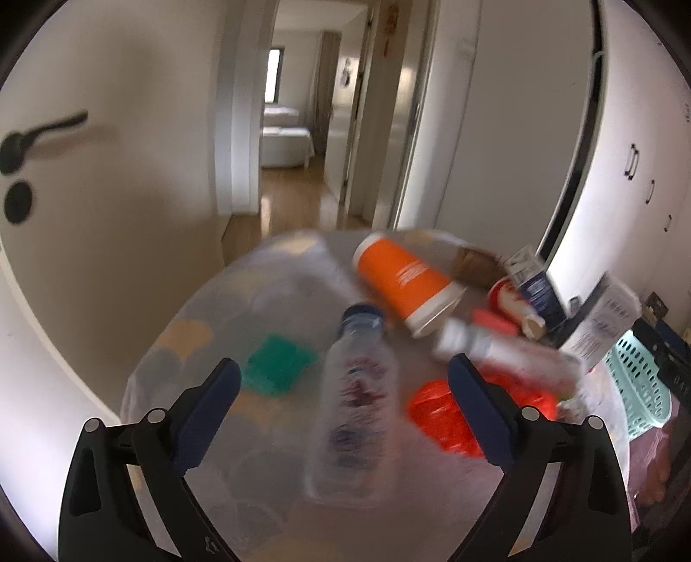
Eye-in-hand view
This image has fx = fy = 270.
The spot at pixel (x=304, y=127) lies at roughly 3661 mm from the camera.
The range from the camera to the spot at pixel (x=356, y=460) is 128 mm.
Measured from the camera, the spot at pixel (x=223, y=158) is 1789 mm away.
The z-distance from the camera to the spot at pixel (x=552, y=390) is 181 mm.
